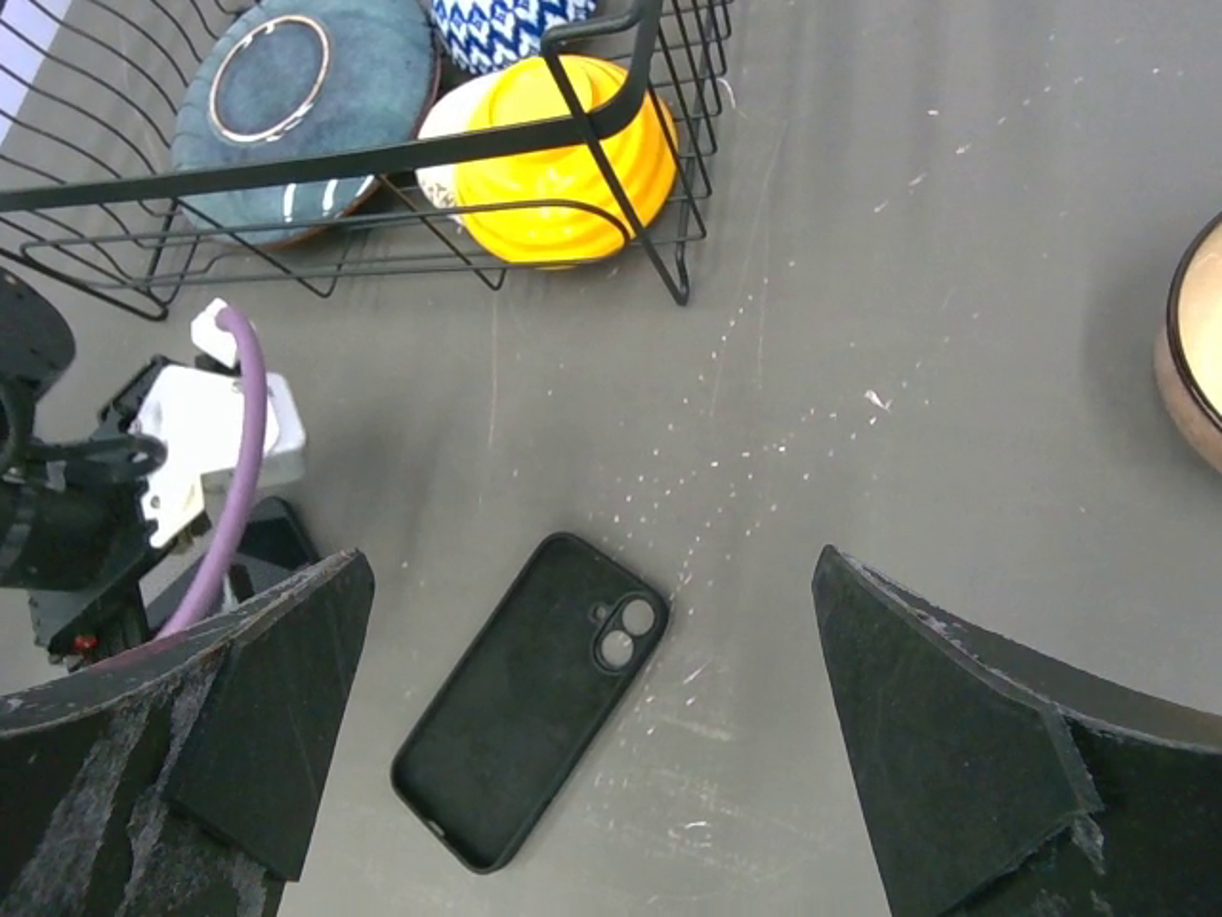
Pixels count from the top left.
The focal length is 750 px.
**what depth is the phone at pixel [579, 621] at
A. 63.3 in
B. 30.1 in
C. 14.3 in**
C

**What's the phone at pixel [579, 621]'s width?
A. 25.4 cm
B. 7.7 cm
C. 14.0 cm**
B

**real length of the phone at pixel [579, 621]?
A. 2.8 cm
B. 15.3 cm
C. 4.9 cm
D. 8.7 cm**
B

